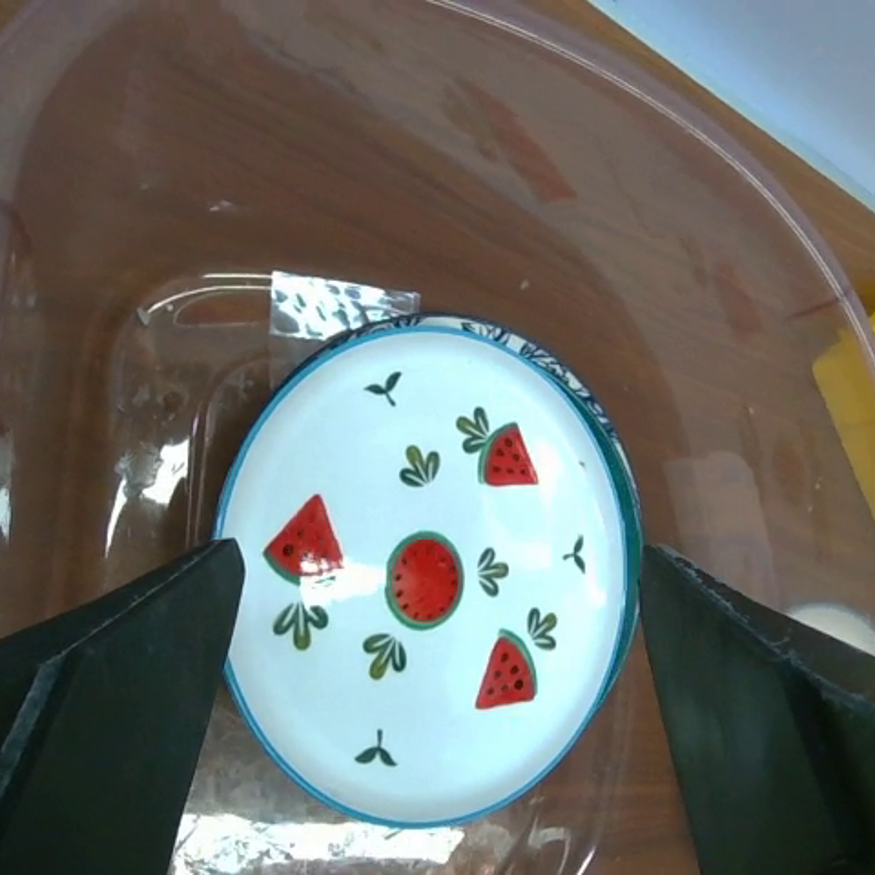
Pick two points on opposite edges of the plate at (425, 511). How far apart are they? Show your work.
True span ≈ 20.6 cm
Opposite edges: (412, 325), (449, 821)
Span in the image = √((449 − 412)² + (821 − 325)²) = 497 px
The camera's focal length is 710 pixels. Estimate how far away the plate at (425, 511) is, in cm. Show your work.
Depth = focal length × true span / span in the image = 710 × 20.6 / 497 = 29.4 cm
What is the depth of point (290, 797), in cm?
30.0
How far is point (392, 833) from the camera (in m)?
0.320
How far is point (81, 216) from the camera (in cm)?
28.8
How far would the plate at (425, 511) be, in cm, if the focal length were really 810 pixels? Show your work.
Depth = focal length × true span / span in the image = 810 × 20.6 / 497 = 33.6 cm
